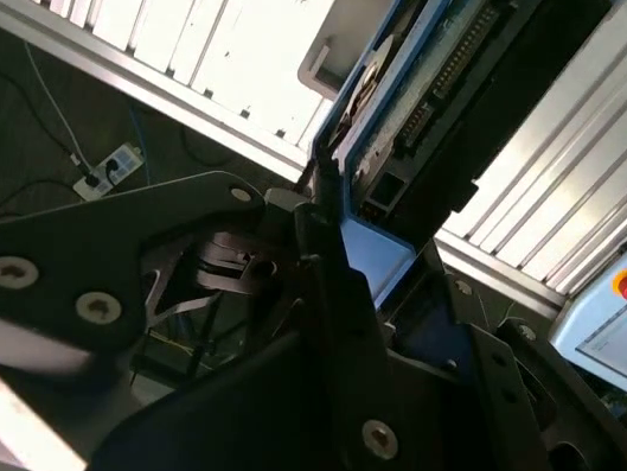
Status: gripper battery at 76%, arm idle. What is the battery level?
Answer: 76%
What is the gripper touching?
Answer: It appears to be gripping a blue-framed device with exposed electronics.
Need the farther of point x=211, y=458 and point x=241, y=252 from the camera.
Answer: The farther one is point x=241, y=252.
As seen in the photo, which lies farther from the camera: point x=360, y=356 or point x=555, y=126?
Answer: My answer is point x=555, y=126.
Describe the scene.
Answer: A black gripper with visible screws reaches towards a blue-framed device with exposed electronic parts. Behind it is a bright, slotted metal work surface, with cables and a white power strip on the dark floor below. Part of a light blue box with a red and yellow control shows at the right edge.
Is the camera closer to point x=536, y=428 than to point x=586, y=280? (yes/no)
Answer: Yes
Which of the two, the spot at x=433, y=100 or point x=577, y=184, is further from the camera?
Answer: Point x=577, y=184 is the farther one.
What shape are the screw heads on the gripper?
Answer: They are round.
